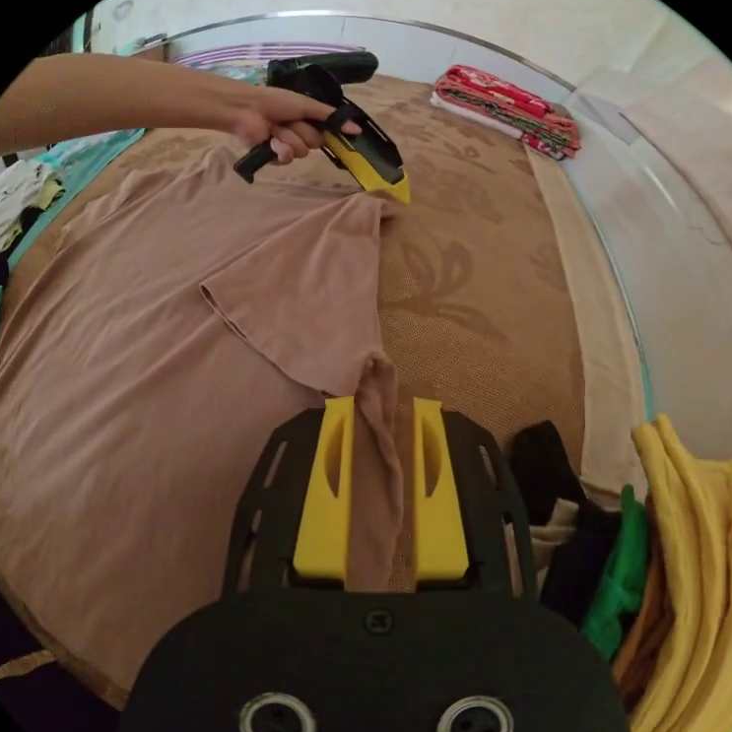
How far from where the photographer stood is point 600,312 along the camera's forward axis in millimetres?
377

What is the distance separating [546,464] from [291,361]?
25.2 cm

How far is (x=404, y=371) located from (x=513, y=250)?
1.019ft

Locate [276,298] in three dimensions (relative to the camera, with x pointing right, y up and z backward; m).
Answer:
(-0.092, 0.071, -0.277)

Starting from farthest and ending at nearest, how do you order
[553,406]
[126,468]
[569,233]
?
[569,233] > [553,406] > [126,468]

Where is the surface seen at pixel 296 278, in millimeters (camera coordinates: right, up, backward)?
(-75, 96, -292)

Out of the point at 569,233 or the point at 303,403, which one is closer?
the point at 303,403

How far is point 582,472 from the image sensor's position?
0.806 ft

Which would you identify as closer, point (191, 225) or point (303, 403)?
point (303, 403)

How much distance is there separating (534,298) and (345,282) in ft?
0.88

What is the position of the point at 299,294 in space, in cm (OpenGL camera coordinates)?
(-6.8, 7.6, -28.3)

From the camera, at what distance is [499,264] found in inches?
14.64

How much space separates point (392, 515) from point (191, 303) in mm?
288

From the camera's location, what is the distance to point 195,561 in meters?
0.16

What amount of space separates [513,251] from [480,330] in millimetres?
203

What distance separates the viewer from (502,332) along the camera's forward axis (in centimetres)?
31.1

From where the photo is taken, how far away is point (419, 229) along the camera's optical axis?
0.38 meters

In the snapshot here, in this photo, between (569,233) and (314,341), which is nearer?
(314,341)

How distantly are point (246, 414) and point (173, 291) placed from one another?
0.18 meters

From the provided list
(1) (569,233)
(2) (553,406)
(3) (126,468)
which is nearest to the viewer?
(3) (126,468)

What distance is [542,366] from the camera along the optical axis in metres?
0.30

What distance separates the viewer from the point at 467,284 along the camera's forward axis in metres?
0.34

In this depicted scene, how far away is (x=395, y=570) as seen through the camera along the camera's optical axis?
0.18 m
